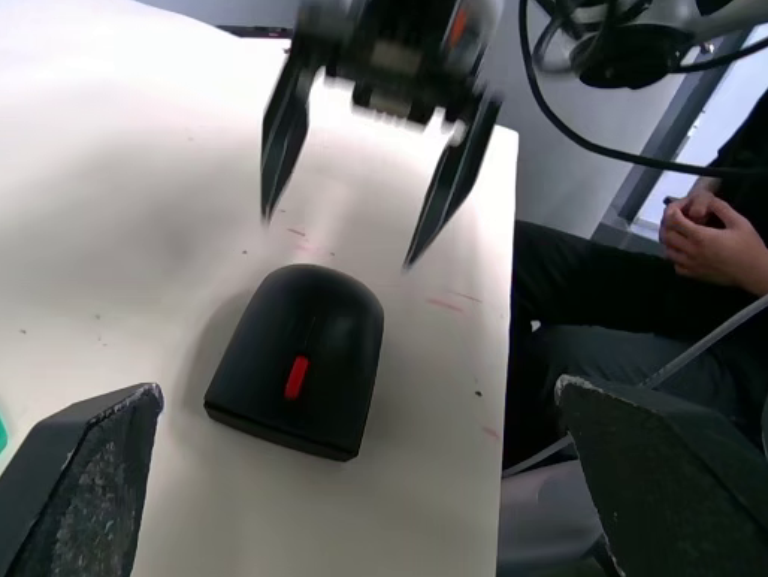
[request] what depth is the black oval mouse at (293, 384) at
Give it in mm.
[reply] 214 mm
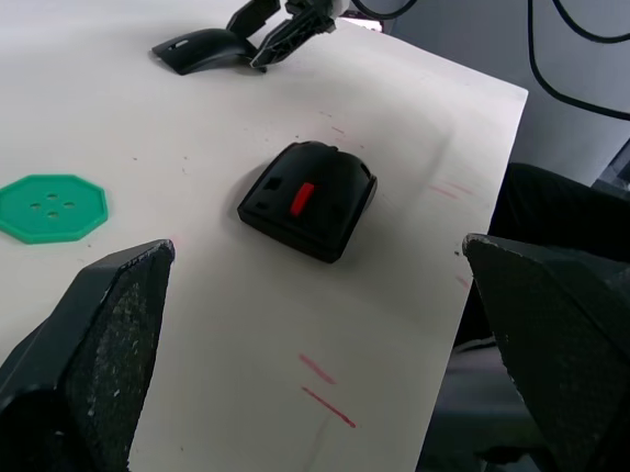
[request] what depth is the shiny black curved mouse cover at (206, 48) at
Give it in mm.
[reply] 388 mm
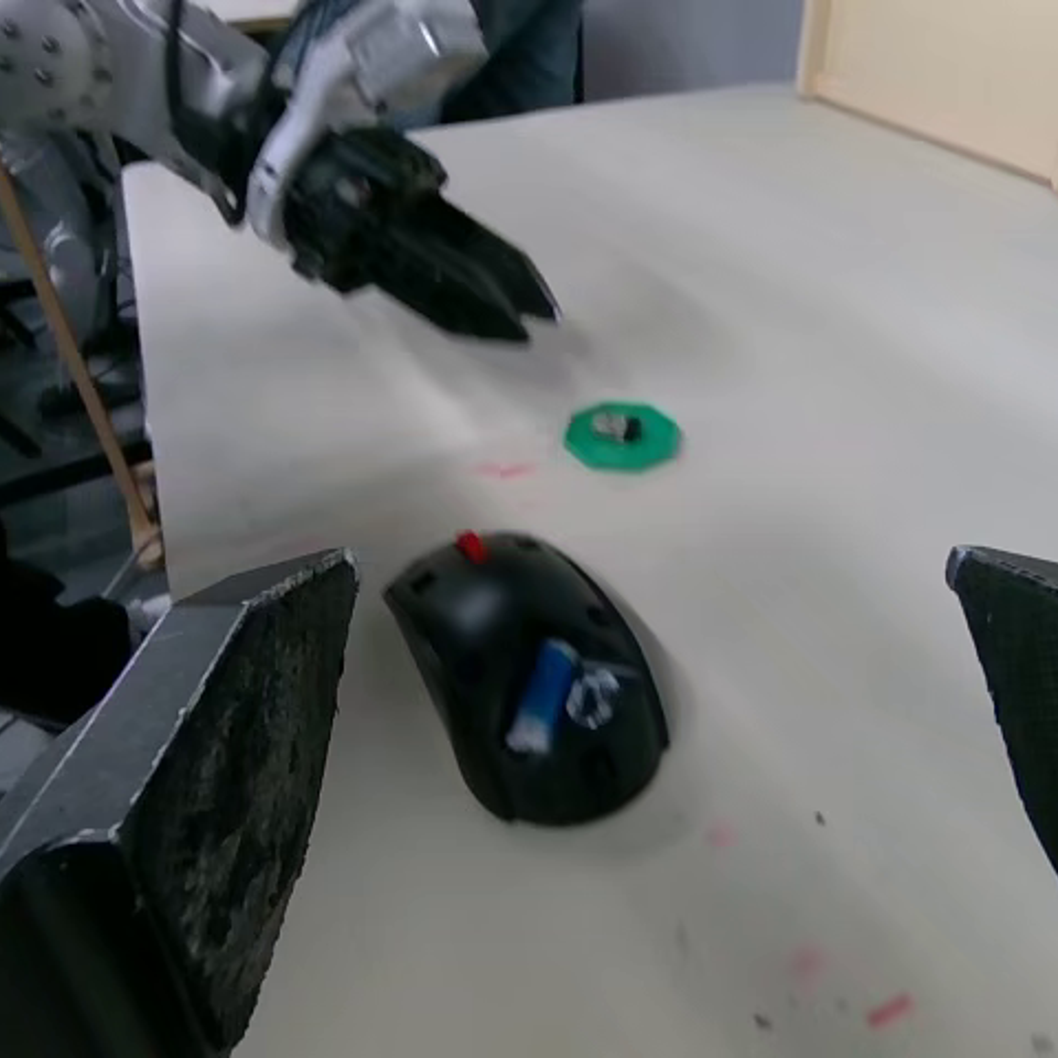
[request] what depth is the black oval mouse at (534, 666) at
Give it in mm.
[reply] 233 mm
